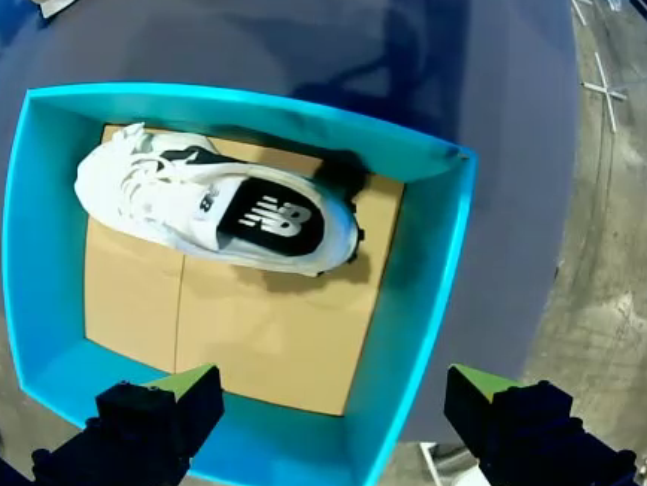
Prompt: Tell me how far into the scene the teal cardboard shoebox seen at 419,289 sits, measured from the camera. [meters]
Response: About 0.220 m.

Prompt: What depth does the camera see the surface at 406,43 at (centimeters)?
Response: About 29.9 cm.

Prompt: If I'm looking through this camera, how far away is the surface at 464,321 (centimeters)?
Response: About 33.7 cm.

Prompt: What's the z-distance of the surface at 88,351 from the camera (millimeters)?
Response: About 303 mm.

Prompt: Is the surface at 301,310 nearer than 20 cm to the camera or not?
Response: Nope.

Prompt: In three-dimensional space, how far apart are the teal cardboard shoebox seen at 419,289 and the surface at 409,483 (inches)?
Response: About 66.1 in.

